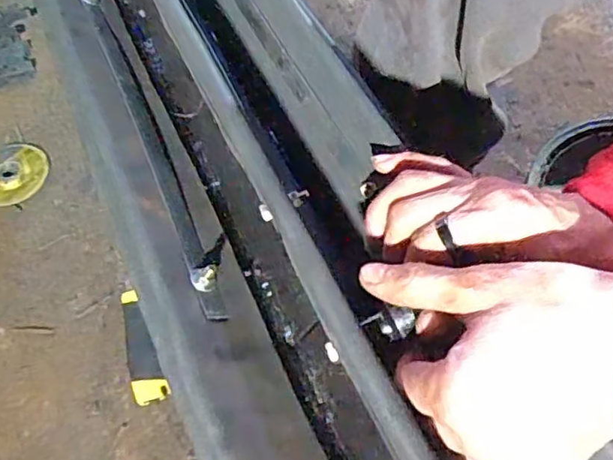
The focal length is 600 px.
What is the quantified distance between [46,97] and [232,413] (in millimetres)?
675

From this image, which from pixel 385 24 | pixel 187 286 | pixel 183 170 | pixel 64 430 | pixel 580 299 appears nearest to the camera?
pixel 580 299

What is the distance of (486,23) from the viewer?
0.435m

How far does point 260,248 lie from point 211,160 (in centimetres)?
8.4

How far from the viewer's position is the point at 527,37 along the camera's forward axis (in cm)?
44.9

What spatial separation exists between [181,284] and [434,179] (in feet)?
0.504

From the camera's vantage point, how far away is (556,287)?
236 millimetres

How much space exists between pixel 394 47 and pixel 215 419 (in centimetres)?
35.7

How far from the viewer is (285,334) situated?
0.367 metres

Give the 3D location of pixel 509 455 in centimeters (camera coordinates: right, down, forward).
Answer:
(8.1, 9.0, 24.3)

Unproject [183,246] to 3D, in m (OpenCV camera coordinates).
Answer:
(-0.074, 0.010, 0.361)

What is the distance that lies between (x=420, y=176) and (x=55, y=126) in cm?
64.1

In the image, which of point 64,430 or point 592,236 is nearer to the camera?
point 592,236

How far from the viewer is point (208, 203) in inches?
15.70

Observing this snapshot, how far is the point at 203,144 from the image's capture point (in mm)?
442

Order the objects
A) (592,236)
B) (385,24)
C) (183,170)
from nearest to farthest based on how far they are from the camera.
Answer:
(592,236) → (183,170) → (385,24)

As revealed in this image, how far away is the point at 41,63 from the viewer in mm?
848

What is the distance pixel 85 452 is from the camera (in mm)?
597

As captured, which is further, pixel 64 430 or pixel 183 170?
pixel 64 430

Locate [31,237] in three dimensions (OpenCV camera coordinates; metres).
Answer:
(-0.329, 0.008, 0.722)

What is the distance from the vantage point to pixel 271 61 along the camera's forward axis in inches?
16.81

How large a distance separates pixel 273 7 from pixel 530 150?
0.430m

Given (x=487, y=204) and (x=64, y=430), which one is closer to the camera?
(x=487, y=204)
